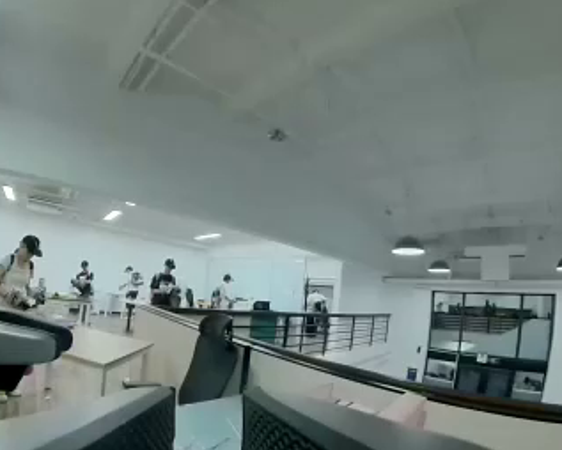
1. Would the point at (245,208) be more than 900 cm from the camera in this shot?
No
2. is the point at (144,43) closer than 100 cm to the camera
No
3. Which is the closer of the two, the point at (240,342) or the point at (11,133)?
The point at (240,342)
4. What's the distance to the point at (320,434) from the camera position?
7 cm
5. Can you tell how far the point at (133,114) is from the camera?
258 cm
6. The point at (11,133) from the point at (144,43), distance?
152 cm
